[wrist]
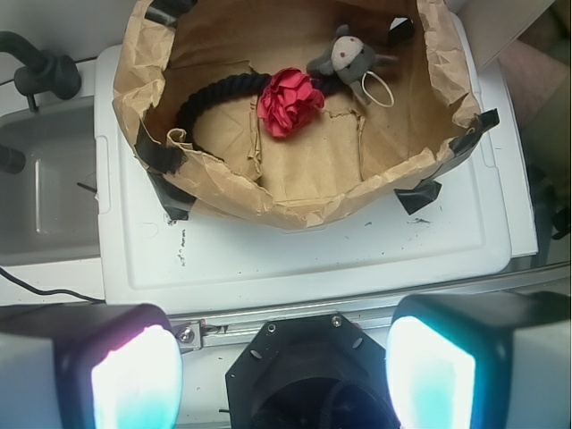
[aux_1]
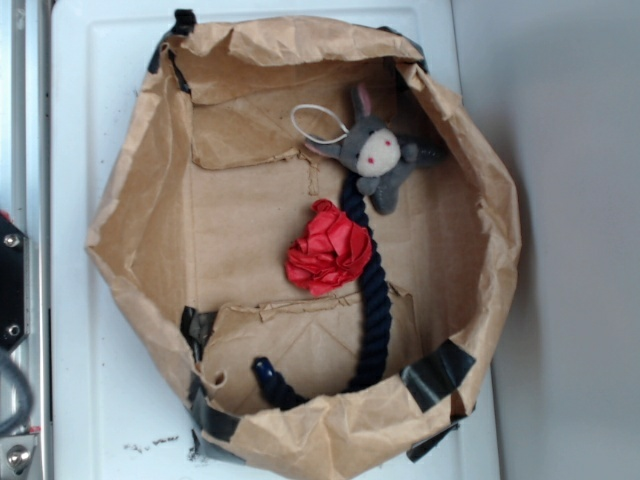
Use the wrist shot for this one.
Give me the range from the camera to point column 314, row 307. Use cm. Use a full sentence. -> In camera coordinates, point column 314, row 307 has a depth of 27.9 cm.
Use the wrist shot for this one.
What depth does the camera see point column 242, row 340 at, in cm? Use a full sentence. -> Seen from the camera, point column 242, row 340 lies at a depth of 28.1 cm.
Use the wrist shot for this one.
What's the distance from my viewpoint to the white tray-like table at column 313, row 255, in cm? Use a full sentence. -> Relative to the camera, the white tray-like table at column 313, row 255 sits at a depth of 28.7 cm.
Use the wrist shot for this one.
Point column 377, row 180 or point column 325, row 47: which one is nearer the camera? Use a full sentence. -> In the depth comparison of point column 377, row 180 and point column 325, row 47, the closer one is point column 377, row 180.
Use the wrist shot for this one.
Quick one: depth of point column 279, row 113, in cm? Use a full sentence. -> In camera coordinates, point column 279, row 113 has a depth of 26.8 cm.
